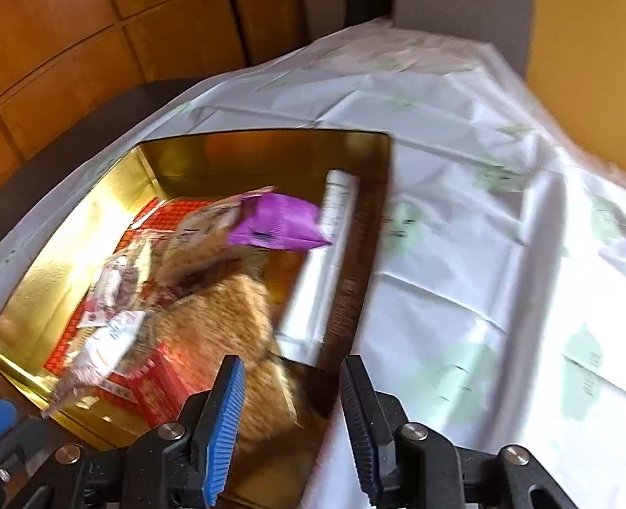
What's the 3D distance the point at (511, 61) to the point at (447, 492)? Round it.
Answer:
91 cm
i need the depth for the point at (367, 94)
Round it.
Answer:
43 cm
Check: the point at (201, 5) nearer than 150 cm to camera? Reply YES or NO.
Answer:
YES
